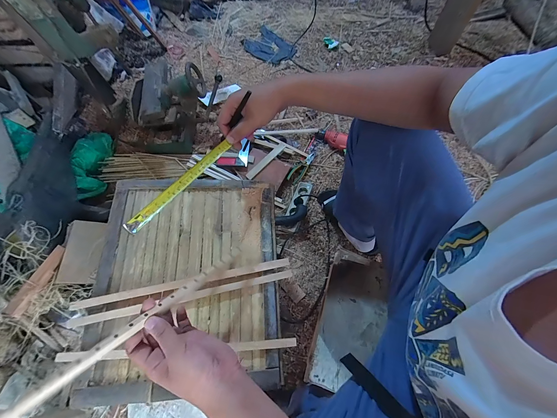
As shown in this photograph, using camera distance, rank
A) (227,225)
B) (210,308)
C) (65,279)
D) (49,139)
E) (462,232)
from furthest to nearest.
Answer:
(49,139) → (65,279) → (227,225) → (210,308) → (462,232)

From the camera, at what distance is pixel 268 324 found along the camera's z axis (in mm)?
428

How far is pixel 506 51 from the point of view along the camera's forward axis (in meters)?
1.047

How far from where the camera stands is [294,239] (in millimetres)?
868

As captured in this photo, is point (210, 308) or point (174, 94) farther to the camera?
point (174, 94)

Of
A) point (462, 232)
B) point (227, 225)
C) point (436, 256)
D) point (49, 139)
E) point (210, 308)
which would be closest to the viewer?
point (462, 232)

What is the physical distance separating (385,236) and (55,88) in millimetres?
1112

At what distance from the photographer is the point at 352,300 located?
593 mm

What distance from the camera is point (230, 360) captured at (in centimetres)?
30.4

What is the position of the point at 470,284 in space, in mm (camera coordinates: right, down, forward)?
(187, 73, 229)

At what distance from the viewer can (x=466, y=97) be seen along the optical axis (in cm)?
28.0

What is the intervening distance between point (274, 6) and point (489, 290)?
5.781ft

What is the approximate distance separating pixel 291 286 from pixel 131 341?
552 mm

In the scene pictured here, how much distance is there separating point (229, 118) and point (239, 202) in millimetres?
180

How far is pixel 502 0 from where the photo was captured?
1122mm

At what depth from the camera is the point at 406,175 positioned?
0.397 m

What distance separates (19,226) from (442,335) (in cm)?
108.7

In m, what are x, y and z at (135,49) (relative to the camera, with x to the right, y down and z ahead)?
(-0.747, -0.832, 1.237)

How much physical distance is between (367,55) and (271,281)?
125.2 cm

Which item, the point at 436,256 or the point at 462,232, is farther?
the point at 436,256

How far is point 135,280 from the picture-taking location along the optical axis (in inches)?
17.71

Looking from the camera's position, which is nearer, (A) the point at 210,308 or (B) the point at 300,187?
(A) the point at 210,308

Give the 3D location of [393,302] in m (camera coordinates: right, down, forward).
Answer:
(0.227, 0.184, 0.466)
